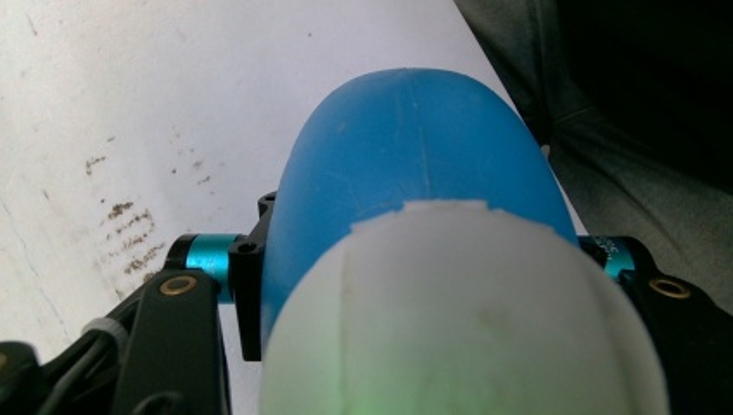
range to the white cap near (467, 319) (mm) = 59
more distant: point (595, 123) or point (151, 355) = point (595, 123)
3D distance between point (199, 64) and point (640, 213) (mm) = 369
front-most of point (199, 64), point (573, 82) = point (199, 64)
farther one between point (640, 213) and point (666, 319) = point (640, 213)
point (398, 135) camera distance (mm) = 90
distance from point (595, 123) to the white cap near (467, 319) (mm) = 365
